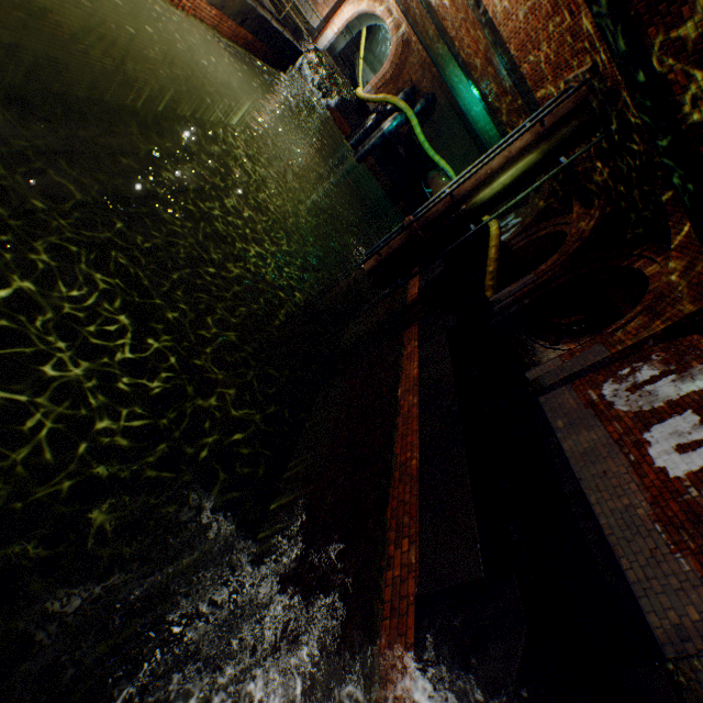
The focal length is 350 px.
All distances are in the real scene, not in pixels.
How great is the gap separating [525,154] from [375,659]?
353 inches

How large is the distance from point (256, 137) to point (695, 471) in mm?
23377

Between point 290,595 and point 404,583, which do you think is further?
point 290,595

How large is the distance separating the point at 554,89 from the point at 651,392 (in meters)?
7.22

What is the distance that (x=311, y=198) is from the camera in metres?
20.3

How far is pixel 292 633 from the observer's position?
13.5 ft

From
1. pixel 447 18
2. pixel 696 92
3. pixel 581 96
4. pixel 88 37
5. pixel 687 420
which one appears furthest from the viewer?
pixel 447 18

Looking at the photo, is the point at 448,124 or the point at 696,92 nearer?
the point at 696,92

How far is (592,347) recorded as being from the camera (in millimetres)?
7191

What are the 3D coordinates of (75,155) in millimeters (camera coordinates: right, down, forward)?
(-6834, -4850, 8695)

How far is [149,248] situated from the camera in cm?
966

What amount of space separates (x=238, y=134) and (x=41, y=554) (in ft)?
59.3

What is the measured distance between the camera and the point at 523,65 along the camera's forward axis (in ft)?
28.0

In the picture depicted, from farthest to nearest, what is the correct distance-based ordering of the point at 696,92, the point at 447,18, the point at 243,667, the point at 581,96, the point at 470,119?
the point at 470,119, the point at 447,18, the point at 581,96, the point at 696,92, the point at 243,667

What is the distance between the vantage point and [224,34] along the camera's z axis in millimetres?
11086

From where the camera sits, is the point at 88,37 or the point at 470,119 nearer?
the point at 88,37

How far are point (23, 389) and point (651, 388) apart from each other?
10.4 metres

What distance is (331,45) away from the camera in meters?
23.4

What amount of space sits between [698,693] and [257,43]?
18341 mm

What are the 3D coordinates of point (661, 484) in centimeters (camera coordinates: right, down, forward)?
(419, 180, 475)

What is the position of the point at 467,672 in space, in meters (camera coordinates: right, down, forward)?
(0.85, 2.35, 2.57)

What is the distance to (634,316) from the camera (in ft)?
23.5

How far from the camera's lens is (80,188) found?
27.9 feet
